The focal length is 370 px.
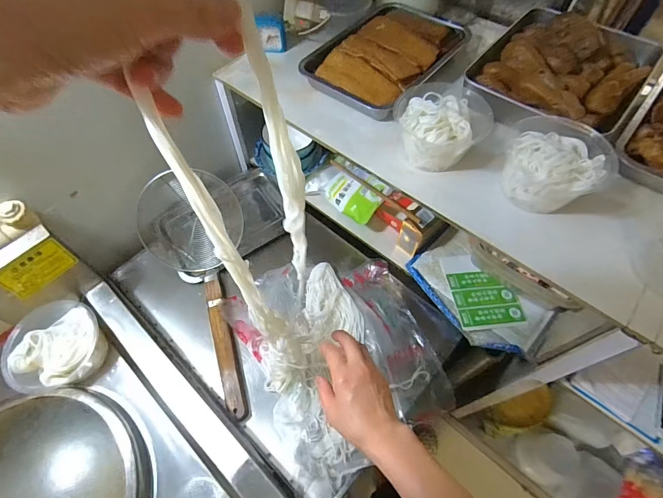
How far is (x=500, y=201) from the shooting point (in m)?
0.566

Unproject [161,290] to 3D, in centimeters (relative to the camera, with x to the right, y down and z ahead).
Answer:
(-35.6, 8.7, 75.2)

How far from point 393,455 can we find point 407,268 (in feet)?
1.383

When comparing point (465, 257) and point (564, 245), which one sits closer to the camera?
point (564, 245)

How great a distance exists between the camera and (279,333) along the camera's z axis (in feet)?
1.562

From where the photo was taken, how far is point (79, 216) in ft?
2.229

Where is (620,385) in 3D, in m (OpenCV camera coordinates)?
(0.483, 0.228, 0.636)

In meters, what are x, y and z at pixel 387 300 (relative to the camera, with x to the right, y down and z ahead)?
(0.112, 0.103, 0.740)

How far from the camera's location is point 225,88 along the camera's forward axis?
737 millimetres

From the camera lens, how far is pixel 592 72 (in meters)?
0.639

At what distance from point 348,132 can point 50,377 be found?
2.021 ft

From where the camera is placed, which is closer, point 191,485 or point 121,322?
point 191,485

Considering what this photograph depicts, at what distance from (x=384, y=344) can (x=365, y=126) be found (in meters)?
0.396

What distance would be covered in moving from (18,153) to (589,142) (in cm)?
85.1

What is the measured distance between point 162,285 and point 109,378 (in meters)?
0.207

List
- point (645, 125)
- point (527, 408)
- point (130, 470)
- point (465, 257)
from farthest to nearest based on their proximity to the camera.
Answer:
point (527, 408) > point (465, 257) > point (645, 125) > point (130, 470)

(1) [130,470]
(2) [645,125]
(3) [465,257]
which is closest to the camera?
(1) [130,470]

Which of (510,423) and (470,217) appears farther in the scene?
(510,423)

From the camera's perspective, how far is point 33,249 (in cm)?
55.2

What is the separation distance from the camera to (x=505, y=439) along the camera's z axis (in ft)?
3.529

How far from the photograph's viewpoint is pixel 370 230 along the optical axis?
0.799m

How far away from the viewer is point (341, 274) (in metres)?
0.778

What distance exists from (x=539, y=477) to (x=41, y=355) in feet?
3.956
